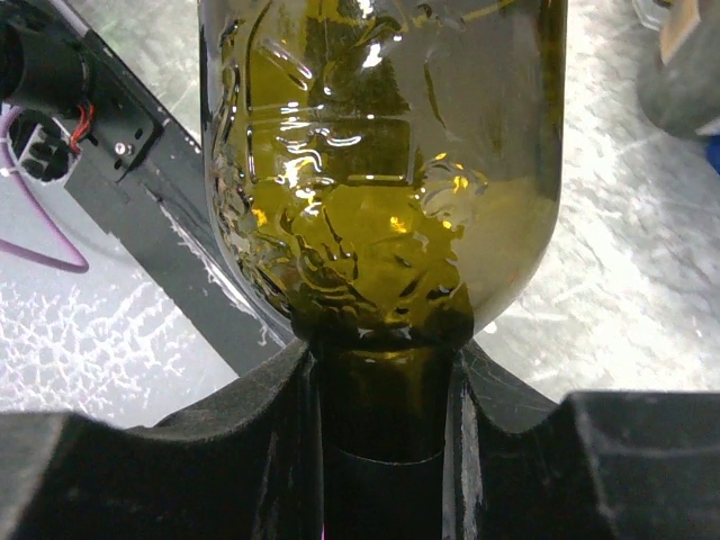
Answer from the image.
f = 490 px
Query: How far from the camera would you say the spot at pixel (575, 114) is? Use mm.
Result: Somewhere near 318 mm.
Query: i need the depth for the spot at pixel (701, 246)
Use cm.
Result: The camera is 29.8 cm from the spot at pixel (701, 246).
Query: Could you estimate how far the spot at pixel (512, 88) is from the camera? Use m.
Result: 0.091 m, roughly.
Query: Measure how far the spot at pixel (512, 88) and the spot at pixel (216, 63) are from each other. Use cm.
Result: I'd say 5.8 cm.
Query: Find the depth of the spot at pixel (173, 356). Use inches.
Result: About 18.2 in from the camera.
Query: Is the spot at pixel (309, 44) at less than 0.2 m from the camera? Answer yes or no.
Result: Yes
